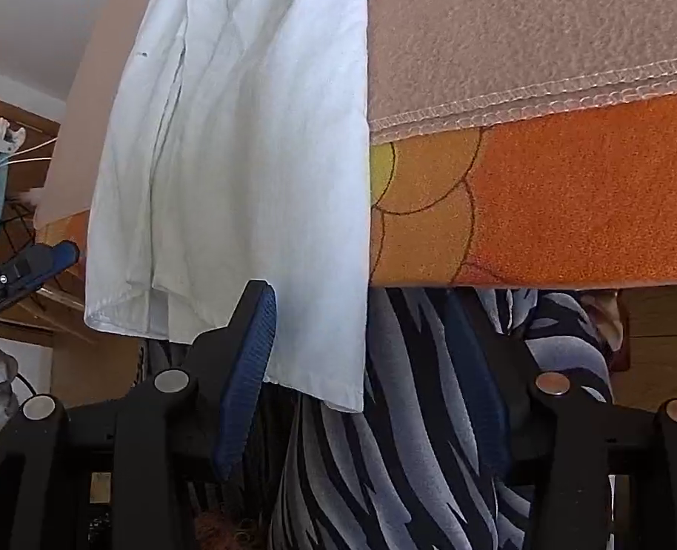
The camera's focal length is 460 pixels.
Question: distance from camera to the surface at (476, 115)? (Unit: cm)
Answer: 10.7 cm

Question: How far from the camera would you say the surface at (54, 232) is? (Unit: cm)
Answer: 42.8 cm

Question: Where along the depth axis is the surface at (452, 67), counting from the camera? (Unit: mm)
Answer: 112 mm

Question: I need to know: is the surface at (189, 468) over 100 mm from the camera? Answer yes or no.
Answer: No

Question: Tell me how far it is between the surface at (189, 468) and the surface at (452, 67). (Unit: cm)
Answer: 11.4 cm

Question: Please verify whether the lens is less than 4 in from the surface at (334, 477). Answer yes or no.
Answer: No

